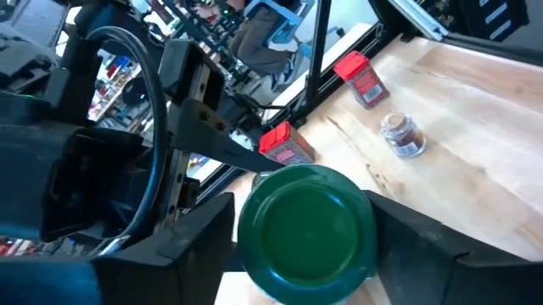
> Using the tiny brown-topped jar seen at x=400, y=131 as the anchor, say whether the green-lidded jar seen at x=308, y=234 is right or left of it in the image.
Left
> The green-lidded jar seen at x=308, y=234 stays put while the tiny brown-topped jar seen at x=400, y=131 is moved to it. Is that move closer to the camera or farther from the camera?
Closer
> Quick one: the tiny brown-topped jar seen at x=400, y=131 wider than 0.8 inches? Reply YES or NO.
YES
> The green-lidded jar seen at x=308, y=234 won't move. To reach it, does the tiny brown-topped jar seen at x=400, y=131 go up or down in the image?
Down
